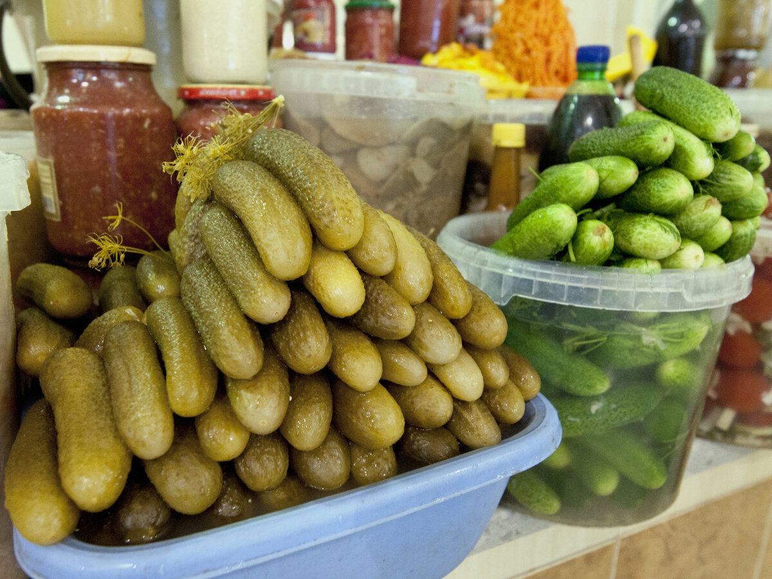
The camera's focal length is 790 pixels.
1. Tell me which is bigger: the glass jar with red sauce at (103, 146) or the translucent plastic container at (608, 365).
For the glass jar with red sauce at (103, 146) versus the translucent plastic container at (608, 365), the larger object is the translucent plastic container.
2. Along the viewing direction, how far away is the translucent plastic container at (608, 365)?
The translucent plastic container at (608, 365) is at a depth of 64.5 cm.
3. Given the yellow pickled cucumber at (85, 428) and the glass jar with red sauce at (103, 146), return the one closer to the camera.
In the comparison between the yellow pickled cucumber at (85, 428) and the glass jar with red sauce at (103, 146), the closer to the camera is the yellow pickled cucumber.
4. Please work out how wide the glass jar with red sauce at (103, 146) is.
The true width of the glass jar with red sauce at (103, 146) is 12.1 cm.
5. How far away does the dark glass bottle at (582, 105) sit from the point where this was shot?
The dark glass bottle at (582, 105) sits 82.6 cm from the camera.
